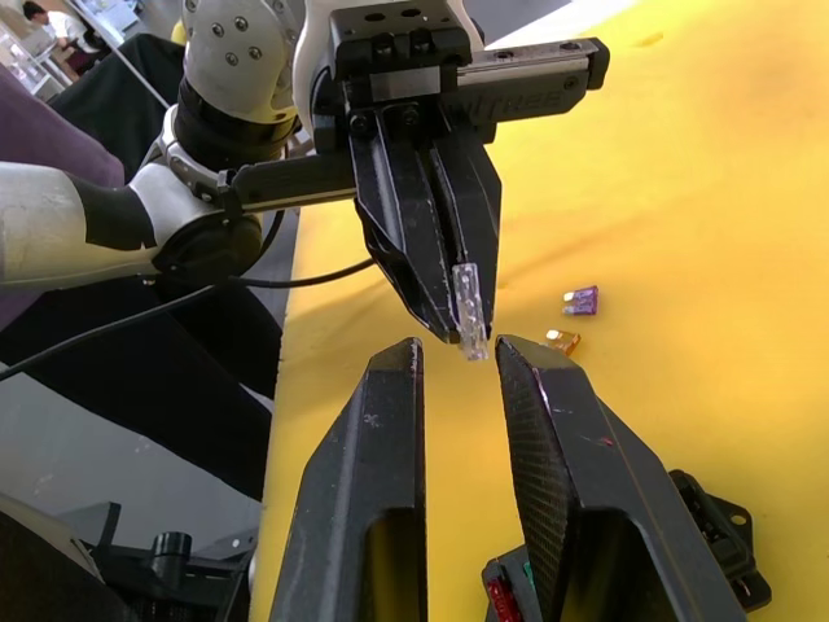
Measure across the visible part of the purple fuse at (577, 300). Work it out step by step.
True size: about 1.8 cm
Opposite edges: (564, 300), (597, 300)
Apparent size = 597 - 564 = 33 px
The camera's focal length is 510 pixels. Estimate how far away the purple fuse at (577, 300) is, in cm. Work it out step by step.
Depth = focal length * true size / apparent size = 510 * 1.8 / 33 = 27.8 cm
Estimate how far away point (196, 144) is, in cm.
26.4
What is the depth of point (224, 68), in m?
0.22
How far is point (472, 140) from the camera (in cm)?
14.1
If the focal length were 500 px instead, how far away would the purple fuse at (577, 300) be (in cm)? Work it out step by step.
Depth = focal length * true size / apparent size = 500 * 1.8 / 33 = 27.3 cm
